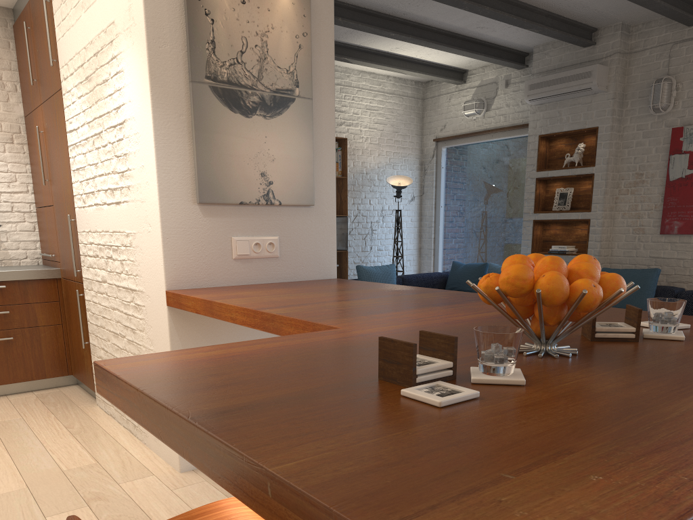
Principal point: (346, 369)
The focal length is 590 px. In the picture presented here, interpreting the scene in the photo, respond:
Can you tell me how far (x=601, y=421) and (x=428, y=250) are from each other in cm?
748

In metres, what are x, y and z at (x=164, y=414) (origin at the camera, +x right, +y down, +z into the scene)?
(-0.30, 0.07, 0.97)

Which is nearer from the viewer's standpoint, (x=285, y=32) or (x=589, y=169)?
(x=285, y=32)

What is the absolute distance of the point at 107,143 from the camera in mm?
3109

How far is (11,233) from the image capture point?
15.4ft

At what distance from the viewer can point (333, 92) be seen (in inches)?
122

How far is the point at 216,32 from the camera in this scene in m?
2.66

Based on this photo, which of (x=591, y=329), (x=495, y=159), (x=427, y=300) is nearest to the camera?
(x=591, y=329)

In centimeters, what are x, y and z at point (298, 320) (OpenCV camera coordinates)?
(-15, -16, 188)

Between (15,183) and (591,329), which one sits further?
(15,183)

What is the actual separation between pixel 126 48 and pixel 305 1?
0.89 meters

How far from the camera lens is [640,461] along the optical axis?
724 mm

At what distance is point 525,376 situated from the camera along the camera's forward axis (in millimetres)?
1135

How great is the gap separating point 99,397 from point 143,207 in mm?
1715

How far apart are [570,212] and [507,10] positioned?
81.9 inches

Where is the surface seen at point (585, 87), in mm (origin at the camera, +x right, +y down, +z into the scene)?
(2296, -2709, 5663)

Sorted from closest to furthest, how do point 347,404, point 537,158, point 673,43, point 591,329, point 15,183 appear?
point 347,404 → point 591,329 → point 15,183 → point 673,43 → point 537,158

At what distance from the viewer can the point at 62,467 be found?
3.06 m

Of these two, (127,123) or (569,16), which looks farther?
(569,16)

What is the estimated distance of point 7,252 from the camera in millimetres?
4701

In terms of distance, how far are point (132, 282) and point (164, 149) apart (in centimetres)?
77

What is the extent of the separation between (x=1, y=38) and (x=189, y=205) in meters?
3.03

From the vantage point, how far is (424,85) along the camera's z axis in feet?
25.4
